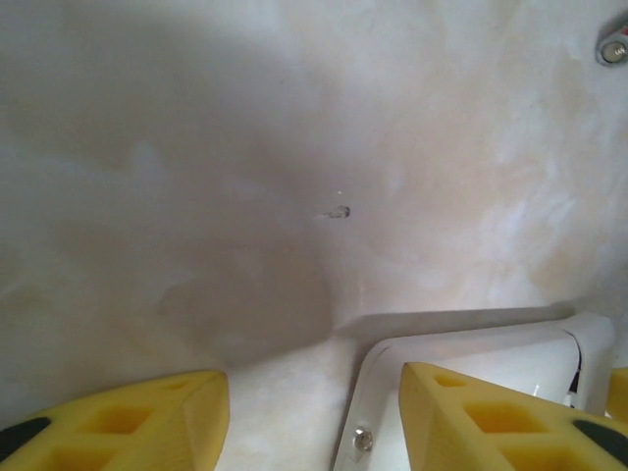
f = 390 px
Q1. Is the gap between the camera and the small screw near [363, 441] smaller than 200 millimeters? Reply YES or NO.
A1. YES

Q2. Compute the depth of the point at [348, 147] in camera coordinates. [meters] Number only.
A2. 0.085

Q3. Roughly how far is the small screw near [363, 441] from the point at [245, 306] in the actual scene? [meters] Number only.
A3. 0.050

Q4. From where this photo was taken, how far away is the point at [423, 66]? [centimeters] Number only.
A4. 8.8

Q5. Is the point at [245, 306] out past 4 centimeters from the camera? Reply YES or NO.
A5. YES

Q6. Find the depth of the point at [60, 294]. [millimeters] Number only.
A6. 65

